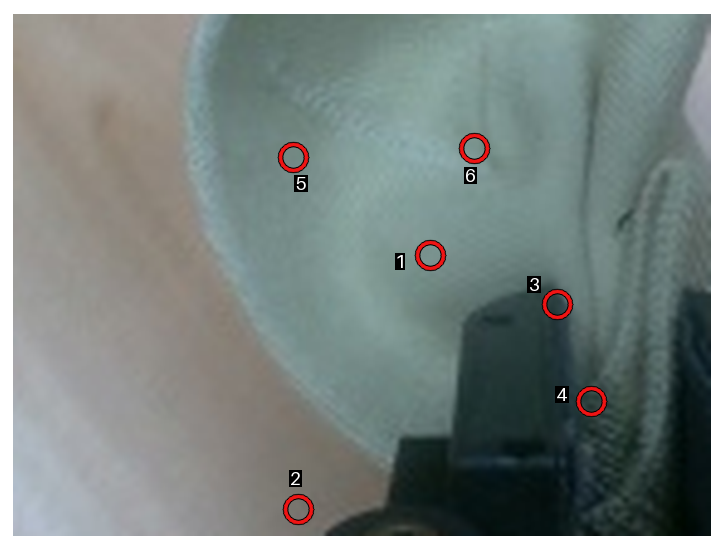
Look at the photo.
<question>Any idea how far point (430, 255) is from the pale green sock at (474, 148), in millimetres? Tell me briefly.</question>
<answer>~13 millimeters</answer>
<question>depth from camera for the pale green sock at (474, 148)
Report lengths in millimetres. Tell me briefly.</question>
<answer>Its depth is about 112 millimeters.</answer>
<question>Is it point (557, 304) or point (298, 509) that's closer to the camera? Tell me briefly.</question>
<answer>The closer one is point (557, 304).</answer>
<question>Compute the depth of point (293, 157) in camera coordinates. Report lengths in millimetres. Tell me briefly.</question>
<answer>That's 114 millimeters.</answer>
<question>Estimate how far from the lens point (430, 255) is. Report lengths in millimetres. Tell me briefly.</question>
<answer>It's about 110 millimeters away.</answer>
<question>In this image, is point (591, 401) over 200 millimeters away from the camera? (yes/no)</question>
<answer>No</answer>
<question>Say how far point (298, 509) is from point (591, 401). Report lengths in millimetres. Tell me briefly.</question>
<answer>Just about 62 millimeters.</answer>
